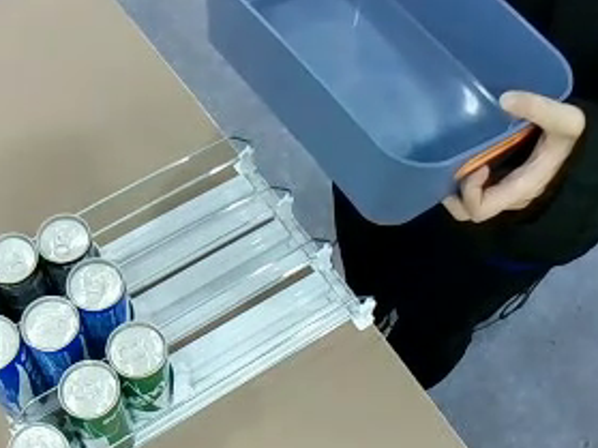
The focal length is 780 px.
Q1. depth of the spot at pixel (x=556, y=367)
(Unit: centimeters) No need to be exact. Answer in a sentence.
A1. Looking through the camera, the spot at pixel (x=556, y=367) is about 181 centimeters away.

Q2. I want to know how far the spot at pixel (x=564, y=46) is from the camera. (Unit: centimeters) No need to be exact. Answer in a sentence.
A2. The spot at pixel (x=564, y=46) appears at a camera distance of 65 centimeters.

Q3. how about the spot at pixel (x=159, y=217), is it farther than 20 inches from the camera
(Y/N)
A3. Y

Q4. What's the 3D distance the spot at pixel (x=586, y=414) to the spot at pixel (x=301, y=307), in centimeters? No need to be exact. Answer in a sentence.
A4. The spot at pixel (x=301, y=307) lies at a distance from the spot at pixel (x=586, y=414) of about 124 centimeters.

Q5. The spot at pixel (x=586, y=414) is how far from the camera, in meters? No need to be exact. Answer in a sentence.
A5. The distance from the camera to the spot at pixel (x=586, y=414) is 1.76 meters.

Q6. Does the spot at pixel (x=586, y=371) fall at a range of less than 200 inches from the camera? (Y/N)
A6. Y

